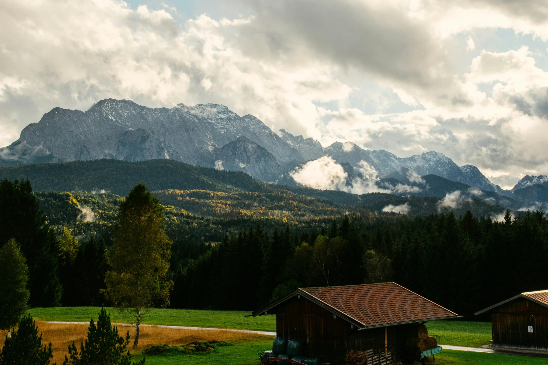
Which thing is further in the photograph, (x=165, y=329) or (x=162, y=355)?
(x=165, y=329)

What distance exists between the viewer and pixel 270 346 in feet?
118

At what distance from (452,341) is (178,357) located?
2580 cm

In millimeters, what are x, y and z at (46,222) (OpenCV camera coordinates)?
(-33461, 5837, 62969)

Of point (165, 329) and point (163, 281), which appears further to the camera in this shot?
point (165, 329)

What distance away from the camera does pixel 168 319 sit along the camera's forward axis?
56.5m

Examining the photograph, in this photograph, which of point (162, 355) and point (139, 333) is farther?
point (139, 333)

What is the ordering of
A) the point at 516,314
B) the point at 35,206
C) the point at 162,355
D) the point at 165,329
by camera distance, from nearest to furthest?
the point at 162,355 < the point at 516,314 < the point at 165,329 < the point at 35,206

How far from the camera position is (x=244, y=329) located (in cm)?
4656

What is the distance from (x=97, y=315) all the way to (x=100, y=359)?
131 ft

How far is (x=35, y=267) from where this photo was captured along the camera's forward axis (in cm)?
5762

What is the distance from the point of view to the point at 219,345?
116 ft

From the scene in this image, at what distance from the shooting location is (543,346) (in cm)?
3547

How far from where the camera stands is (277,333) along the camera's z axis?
2989 centimetres

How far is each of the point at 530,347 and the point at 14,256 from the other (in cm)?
4438

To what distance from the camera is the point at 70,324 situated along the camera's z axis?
1706 inches

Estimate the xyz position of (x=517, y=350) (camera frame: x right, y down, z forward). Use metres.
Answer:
(20.50, 14.20, 36.06)

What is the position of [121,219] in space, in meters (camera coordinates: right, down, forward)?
(-12.29, 2.99, 34.53)

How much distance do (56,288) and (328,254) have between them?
43.3 meters

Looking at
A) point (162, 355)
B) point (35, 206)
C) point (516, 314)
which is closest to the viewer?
point (162, 355)

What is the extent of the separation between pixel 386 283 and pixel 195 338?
17487mm

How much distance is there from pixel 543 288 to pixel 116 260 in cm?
5566

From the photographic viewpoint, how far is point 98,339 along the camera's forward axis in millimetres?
17141
